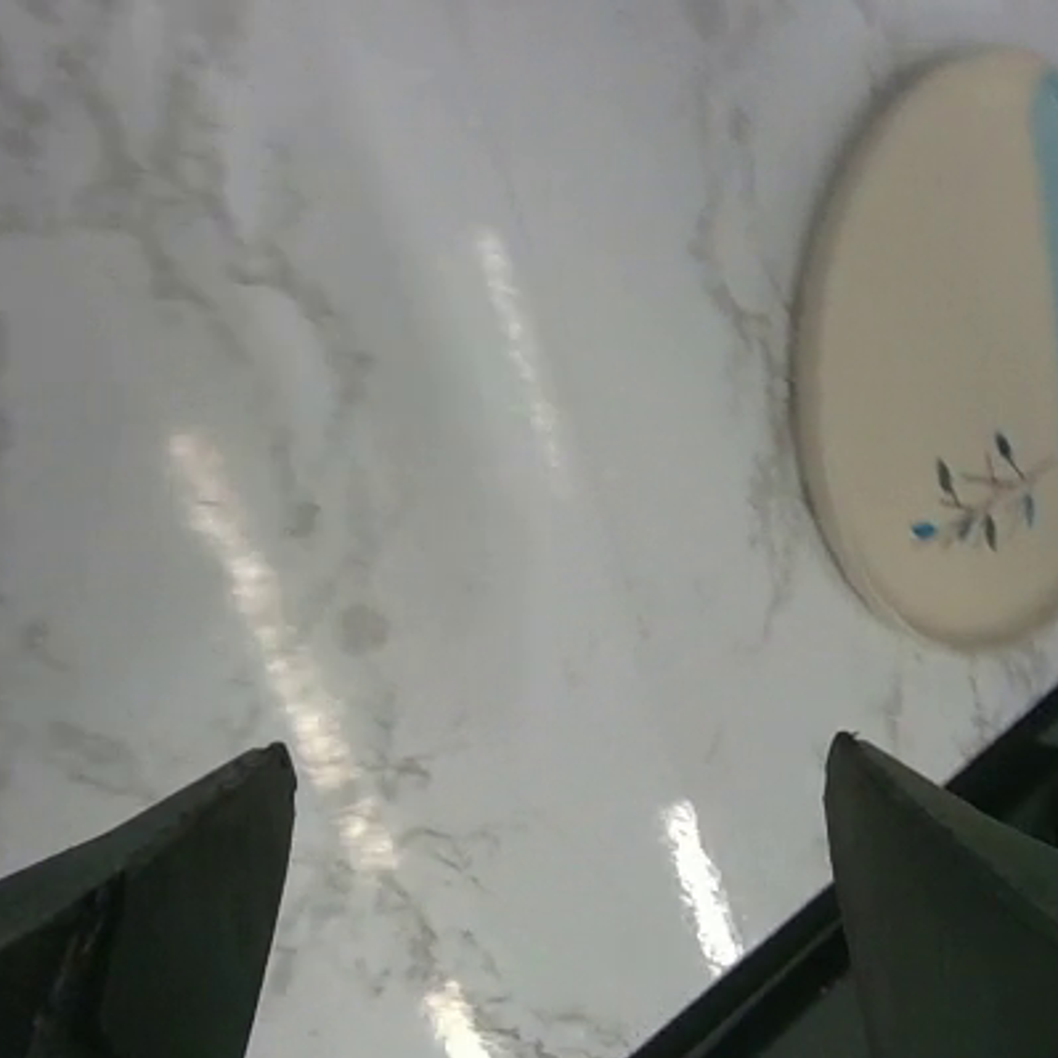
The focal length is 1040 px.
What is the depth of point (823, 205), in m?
0.32
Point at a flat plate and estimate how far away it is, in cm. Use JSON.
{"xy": [977, 348], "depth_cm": 37.8}
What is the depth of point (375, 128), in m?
0.24
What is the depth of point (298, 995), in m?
0.26
